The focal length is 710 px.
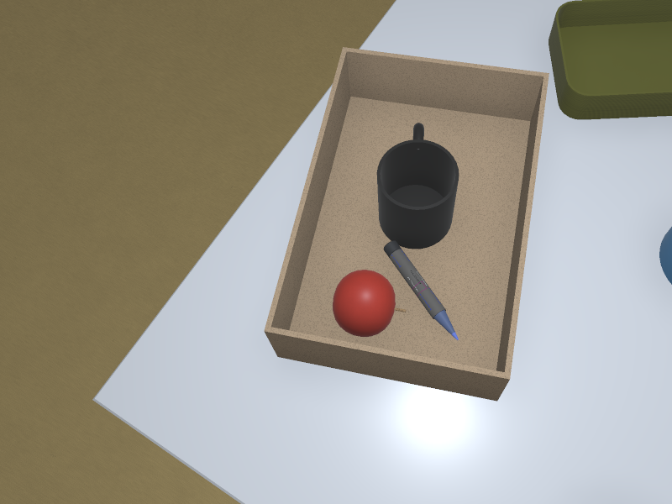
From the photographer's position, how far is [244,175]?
1449 mm

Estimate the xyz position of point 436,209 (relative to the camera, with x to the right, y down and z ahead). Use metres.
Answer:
(0.087, -0.037, 0.615)

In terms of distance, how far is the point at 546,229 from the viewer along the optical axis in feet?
2.239

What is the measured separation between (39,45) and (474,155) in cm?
129.5

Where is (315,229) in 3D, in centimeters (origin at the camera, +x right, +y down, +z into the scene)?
(-2.0, -2.2, 69.7)

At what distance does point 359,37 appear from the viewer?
5.178 feet

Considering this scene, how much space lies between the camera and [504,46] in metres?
0.778

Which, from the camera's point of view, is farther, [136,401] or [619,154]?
[619,154]

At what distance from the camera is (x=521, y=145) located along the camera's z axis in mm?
720

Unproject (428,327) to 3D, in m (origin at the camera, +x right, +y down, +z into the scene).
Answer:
(0.085, 0.069, 0.648)

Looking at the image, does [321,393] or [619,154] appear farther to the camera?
[619,154]

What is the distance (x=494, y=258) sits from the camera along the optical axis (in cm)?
67.1

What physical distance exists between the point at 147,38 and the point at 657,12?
3.895ft

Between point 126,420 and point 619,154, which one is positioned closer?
point 126,420

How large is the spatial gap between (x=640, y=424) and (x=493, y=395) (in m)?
0.127

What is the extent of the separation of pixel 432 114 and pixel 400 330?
24.1 cm

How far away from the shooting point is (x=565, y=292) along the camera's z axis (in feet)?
2.147

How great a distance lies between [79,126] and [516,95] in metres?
1.118

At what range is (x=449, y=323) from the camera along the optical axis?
2.087 feet

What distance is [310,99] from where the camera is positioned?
1.517 metres

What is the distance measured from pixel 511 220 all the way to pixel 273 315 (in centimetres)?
25.7
